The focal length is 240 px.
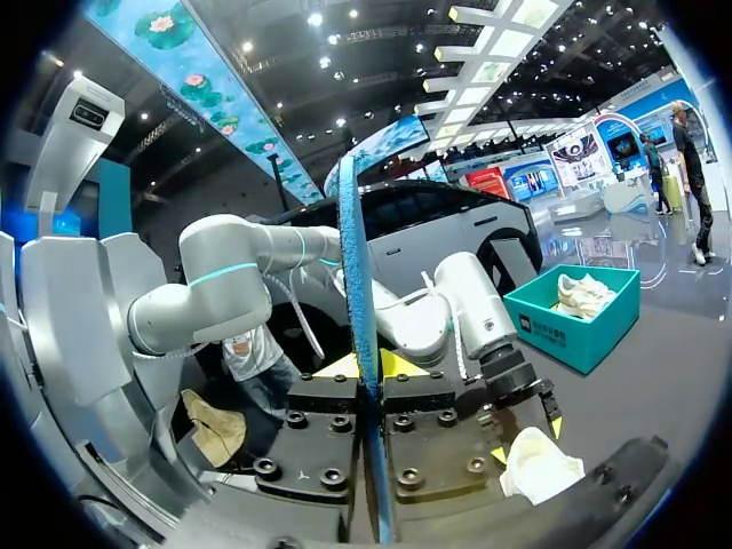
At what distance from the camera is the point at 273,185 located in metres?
6.34

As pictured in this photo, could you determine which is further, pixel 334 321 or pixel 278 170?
pixel 278 170

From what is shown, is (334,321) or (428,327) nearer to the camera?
(428,327)

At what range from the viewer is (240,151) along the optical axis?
5.51 metres

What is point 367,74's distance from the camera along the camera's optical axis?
460.0 cm

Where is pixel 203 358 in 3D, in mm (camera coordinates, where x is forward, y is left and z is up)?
(2729, 2461, -1390)

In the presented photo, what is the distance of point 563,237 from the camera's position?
434.2 cm

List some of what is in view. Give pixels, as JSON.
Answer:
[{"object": "shoe", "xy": [539, 462]}, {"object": "insole", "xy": [358, 286]}]

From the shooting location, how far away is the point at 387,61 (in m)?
4.28

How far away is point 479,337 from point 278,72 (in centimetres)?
597.2

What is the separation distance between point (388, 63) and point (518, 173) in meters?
4.79

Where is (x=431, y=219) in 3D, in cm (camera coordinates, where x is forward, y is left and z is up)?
(268.7, -69.0, 51.0)

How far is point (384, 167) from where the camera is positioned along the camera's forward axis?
6.54m

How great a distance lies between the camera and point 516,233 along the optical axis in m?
2.65

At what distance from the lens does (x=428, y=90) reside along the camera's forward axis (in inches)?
209.82

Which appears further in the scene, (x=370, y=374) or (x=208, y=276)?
(x=208, y=276)

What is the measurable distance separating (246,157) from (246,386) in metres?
6.65

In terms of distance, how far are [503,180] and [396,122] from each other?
11.721ft
